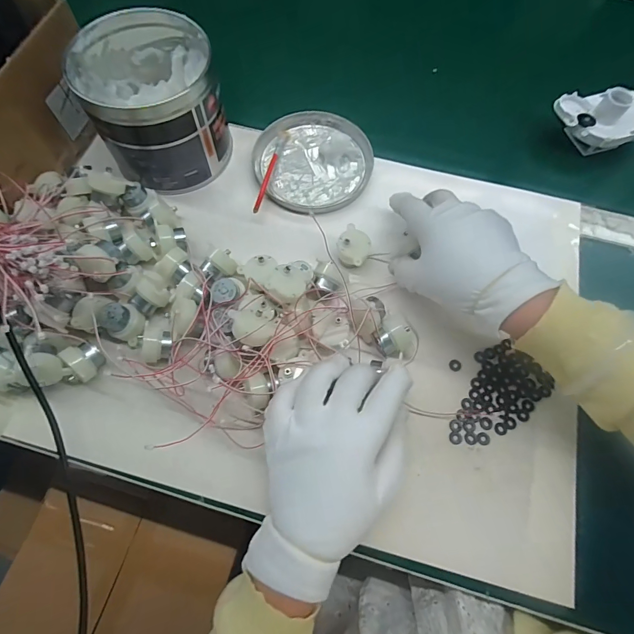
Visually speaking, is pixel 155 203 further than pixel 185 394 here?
Yes

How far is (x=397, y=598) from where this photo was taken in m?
0.324

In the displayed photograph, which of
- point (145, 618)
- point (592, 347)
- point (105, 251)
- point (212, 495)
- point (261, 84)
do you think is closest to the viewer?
point (592, 347)

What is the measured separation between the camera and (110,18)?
0.344m

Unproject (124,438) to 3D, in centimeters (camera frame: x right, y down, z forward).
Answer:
(-16.2, 10.2, 30.3)

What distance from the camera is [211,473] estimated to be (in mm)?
297

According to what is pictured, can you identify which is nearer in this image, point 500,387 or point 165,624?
point 500,387

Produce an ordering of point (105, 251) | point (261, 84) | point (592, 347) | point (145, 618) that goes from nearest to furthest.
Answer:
point (592, 347) < point (105, 251) < point (145, 618) < point (261, 84)

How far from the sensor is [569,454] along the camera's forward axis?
0.310 m

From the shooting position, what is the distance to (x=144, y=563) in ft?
1.534

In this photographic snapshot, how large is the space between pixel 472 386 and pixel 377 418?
0.118 meters

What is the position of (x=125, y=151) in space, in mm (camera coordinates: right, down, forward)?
(-188, -162, 363)

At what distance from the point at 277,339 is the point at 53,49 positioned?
342 millimetres

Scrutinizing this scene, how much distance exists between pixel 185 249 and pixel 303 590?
29.2cm

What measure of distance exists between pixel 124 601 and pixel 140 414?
32.6 cm

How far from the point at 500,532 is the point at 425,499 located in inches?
2.44

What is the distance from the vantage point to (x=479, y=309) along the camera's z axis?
273mm

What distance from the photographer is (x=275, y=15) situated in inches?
35.52

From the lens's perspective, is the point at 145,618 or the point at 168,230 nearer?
the point at 168,230

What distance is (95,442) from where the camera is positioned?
297 mm

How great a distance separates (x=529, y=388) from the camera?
33.0 cm

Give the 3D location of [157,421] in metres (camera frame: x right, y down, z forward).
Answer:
(-0.138, 0.091, 0.312)

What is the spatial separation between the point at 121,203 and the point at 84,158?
96 mm
